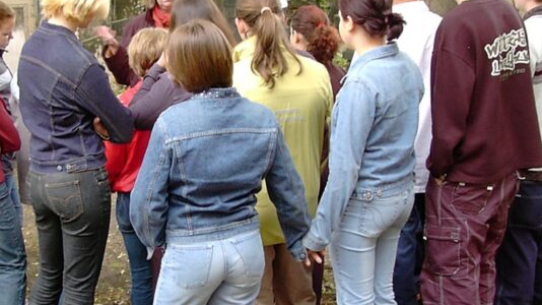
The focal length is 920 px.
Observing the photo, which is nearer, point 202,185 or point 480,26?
point 202,185

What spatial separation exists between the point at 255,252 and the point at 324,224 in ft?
1.33

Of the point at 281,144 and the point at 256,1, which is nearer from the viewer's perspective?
the point at 281,144

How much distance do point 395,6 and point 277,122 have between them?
1.15m

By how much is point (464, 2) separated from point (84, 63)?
175 centimetres

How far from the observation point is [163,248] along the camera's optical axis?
361cm

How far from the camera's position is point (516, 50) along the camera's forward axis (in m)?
4.27

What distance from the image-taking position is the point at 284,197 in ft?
12.0

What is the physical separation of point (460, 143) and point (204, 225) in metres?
1.41

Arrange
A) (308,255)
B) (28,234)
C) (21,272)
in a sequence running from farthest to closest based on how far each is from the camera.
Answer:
1. (28,234)
2. (21,272)
3. (308,255)

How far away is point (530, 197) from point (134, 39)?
6.97ft

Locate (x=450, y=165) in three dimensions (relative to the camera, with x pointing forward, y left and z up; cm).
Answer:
(430, -82, -6)

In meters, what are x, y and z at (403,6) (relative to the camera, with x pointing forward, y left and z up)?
(4.44, -0.63, 0.70)

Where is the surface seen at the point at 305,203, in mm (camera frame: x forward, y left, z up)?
(3719, -136, -206)

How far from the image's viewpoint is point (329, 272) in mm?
6105

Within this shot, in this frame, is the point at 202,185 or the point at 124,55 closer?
the point at 202,185

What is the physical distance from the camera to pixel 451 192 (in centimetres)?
436

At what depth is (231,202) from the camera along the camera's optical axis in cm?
347

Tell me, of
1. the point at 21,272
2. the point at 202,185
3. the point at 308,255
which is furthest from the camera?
the point at 21,272

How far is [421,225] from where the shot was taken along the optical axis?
4.74 m

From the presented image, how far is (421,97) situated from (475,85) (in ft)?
1.03

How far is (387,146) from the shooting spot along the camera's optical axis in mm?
3919

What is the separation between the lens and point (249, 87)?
3974 millimetres
